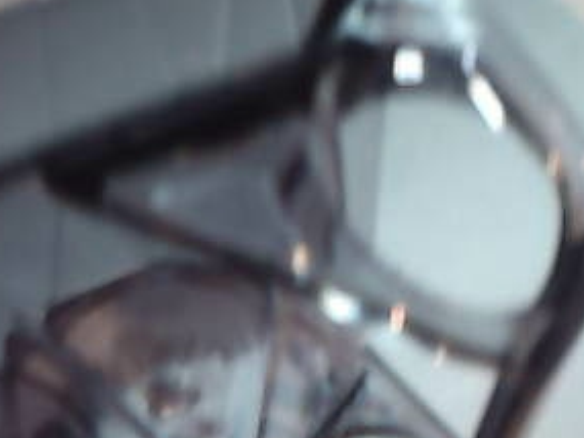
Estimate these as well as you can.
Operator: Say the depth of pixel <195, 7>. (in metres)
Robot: Depth: 0.237 metres.
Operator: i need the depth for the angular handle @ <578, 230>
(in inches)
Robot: It's roughly 7.5 inches from the lens.
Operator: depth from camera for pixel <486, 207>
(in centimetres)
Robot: Somewhere near 19.5 centimetres.
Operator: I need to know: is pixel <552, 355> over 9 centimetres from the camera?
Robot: yes
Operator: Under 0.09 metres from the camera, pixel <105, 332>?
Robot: no
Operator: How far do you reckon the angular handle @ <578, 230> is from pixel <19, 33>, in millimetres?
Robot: Straight line: 138 millimetres.
